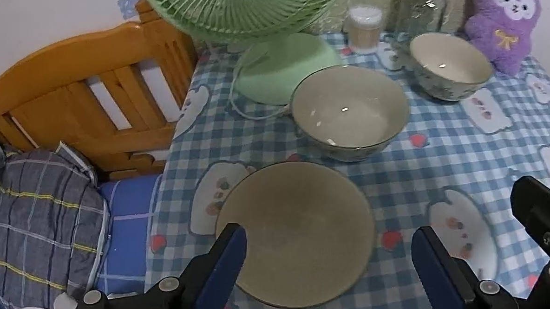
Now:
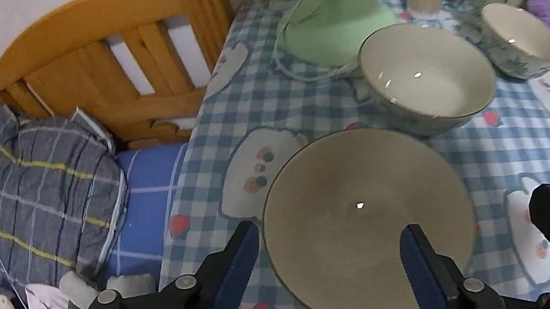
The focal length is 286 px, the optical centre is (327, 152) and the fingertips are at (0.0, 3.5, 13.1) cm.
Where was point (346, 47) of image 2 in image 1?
[289, 87]
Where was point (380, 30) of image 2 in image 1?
[310, 75]
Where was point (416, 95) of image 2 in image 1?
[343, 128]
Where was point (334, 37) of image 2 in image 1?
[280, 78]
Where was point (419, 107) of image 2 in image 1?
[339, 141]
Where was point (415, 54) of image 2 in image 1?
[341, 93]
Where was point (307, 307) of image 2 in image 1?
[262, 301]
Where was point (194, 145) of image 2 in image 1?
[167, 178]
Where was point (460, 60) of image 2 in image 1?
[382, 94]
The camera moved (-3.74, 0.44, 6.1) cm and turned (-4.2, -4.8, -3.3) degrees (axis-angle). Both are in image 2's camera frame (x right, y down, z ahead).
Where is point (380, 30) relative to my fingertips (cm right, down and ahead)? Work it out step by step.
Match in image 1: (310, 75)
Lens distortion: too large to triangulate
Depth by eye ≈ 25.7 cm
Right of the camera ≈ 5.1 cm
Down from the camera ≈ -11.9 cm
Offset = (right, down, depth) - fingertips = (5.1, -11.9, 25.7) - (0.0, 3.5, 13.1) = (5.1, -15.4, 12.6) cm
Between the fingers? no
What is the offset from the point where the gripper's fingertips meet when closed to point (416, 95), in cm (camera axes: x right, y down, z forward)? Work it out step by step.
Match in image 1: (343, 128)
Lens distortion: too large to triangulate
Depth by eye ≈ 26.9 cm
Right of the camera ≈ 8.7 cm
Down from the camera ≈ -5.6 cm
Offset = (right, down, depth) - fingertips = (8.7, -5.6, 26.9) - (0.0, 3.5, 13.1) = (8.7, -9.1, 13.8) cm
Between the fingers? no
